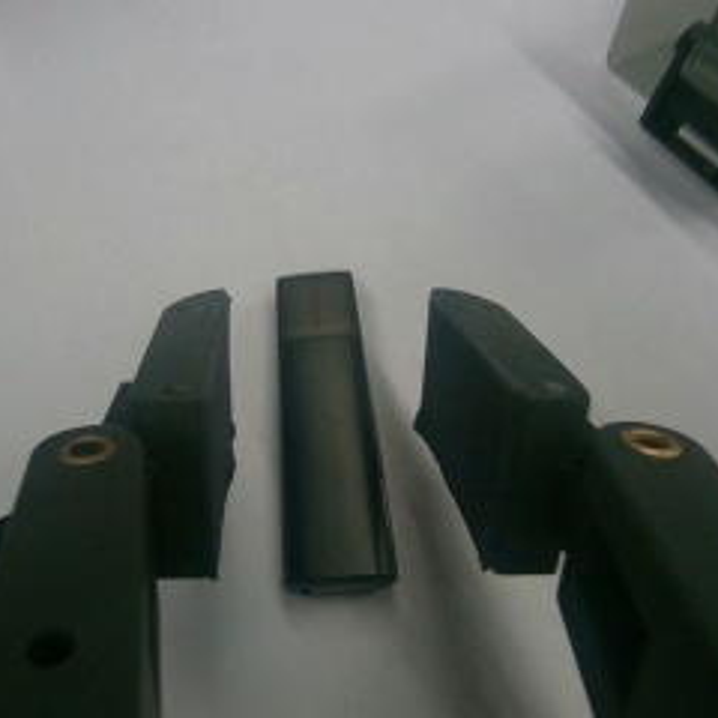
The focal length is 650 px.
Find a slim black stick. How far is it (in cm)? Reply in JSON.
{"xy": [330, 435], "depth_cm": 10.7}
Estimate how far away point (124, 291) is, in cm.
14.2
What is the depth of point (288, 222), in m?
0.15
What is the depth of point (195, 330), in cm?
9.0
